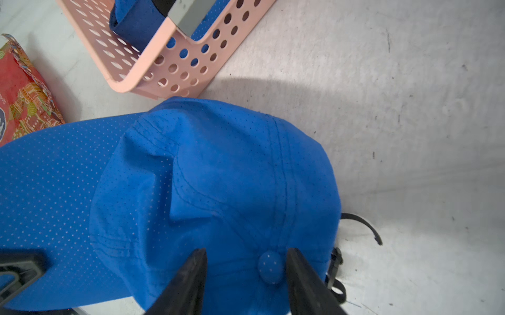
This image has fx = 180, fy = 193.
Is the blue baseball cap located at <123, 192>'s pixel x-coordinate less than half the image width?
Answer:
yes
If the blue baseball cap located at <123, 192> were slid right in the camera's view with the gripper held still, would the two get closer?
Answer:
yes
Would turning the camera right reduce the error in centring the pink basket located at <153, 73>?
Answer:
no
